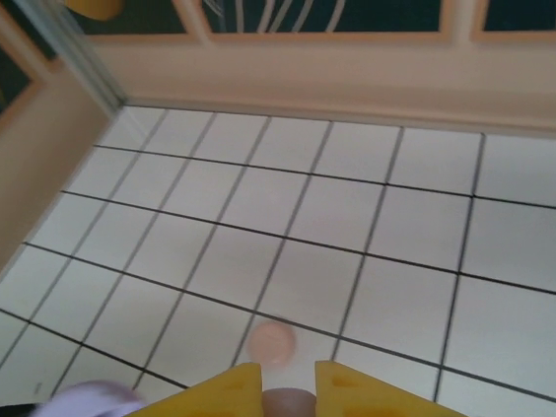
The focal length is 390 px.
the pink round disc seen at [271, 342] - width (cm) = 4.8
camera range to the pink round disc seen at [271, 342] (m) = 0.398
